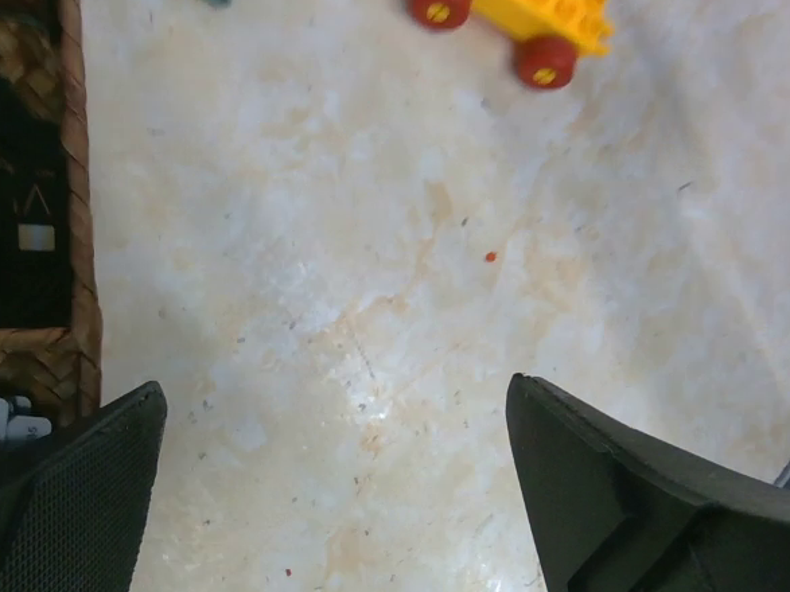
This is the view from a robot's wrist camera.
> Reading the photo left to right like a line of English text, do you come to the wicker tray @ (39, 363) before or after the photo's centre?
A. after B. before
B
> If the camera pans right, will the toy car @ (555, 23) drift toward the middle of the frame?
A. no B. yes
B
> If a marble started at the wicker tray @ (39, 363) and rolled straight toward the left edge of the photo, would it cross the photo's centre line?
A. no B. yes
A
